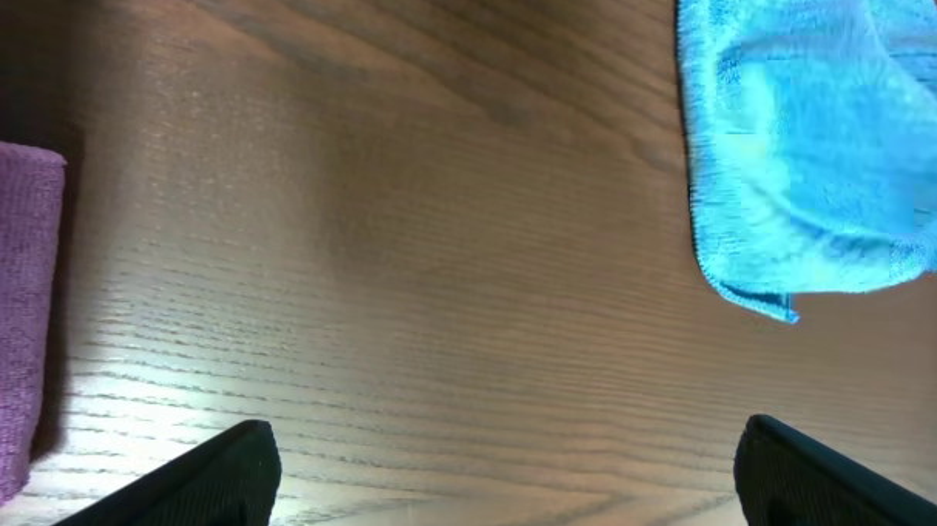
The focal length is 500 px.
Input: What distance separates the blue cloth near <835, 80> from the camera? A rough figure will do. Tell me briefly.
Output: The depth is 29 centimetres.
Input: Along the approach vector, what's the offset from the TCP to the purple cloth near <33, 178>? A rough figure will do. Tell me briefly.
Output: Around 8 centimetres forward.
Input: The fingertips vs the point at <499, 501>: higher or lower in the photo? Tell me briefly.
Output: In the photo, the fingertips appear higher than the point at <499, 501>.
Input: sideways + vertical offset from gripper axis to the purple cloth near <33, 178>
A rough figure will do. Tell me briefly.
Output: It's 15 centimetres to the left and 3 centimetres up.
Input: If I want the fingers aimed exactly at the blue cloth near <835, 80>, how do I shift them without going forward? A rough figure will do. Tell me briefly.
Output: 20 centimetres to the right and 4 centimetres up.
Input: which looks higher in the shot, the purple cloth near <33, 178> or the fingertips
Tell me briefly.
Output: In the shot, the purple cloth near <33, 178> appears higher than the fingertips.
